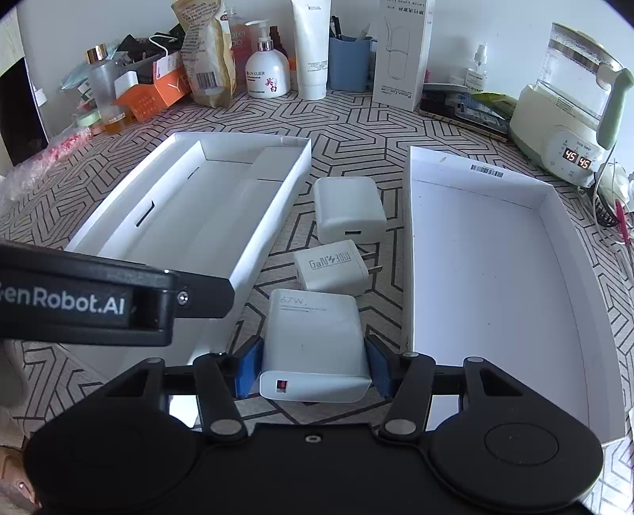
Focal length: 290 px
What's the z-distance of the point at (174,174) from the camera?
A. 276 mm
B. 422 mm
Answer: A
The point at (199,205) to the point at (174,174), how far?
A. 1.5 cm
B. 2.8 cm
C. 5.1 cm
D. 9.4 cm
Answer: C
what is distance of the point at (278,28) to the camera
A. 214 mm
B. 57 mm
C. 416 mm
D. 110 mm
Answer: C
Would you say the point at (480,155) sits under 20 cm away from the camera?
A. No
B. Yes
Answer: A
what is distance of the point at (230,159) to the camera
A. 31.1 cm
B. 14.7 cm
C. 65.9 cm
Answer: A
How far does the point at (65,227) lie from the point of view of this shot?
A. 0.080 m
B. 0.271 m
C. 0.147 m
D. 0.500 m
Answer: B
